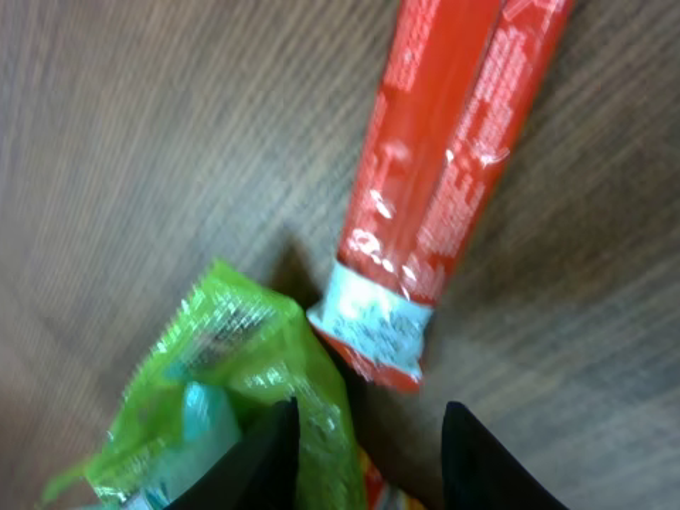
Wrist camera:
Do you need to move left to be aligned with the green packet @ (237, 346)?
Yes
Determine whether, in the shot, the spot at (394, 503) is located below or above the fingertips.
Below
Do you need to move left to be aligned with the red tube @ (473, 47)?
No
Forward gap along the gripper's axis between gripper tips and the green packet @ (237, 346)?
About 3.5 cm
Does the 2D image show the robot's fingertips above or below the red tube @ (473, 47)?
Below
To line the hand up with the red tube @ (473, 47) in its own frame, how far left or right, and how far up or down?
1.8 cm to the right, 7.1 cm up
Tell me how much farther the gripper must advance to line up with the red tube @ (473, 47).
About 1.6 cm
